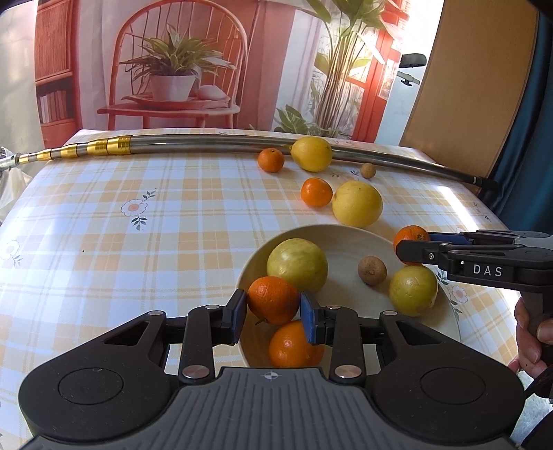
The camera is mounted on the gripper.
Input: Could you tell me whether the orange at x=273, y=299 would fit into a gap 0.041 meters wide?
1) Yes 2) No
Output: 1
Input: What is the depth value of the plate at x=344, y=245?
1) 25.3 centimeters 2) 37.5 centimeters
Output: 1
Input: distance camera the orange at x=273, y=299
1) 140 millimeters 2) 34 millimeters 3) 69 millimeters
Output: 1
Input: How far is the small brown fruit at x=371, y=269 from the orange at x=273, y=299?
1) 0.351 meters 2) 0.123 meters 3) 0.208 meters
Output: 2
